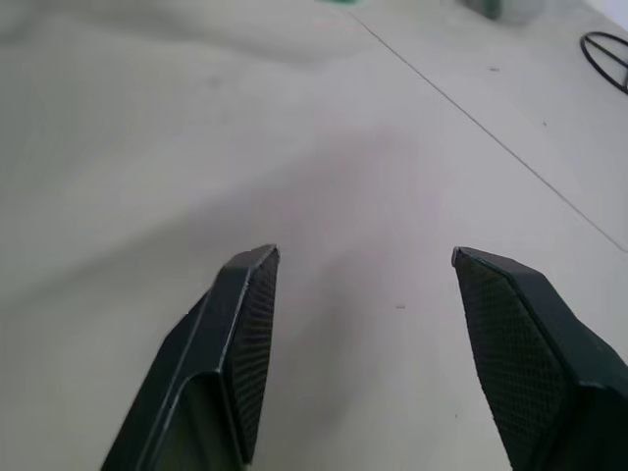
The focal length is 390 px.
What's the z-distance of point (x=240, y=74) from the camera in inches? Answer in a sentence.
Point (x=240, y=74) sits 9.6 in from the camera.

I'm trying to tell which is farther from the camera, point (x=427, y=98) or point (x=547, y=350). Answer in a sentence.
Comparing how far point (x=427, y=98) and point (x=547, y=350) are from the camera, the farther is point (x=427, y=98).

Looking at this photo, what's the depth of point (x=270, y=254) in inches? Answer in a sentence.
The distance from the camera to point (x=270, y=254) comes out to 3.6 in.

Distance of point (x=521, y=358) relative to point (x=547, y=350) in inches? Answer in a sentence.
The distance from point (x=547, y=350) to point (x=521, y=358) is 0.3 in.

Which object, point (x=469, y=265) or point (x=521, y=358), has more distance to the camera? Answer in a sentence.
In this photo, of point (x=469, y=265) and point (x=521, y=358), the more distant one is point (x=469, y=265).

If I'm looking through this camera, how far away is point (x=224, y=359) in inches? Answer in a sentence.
Seen from the camera, point (x=224, y=359) lies at a depth of 2.3 in.

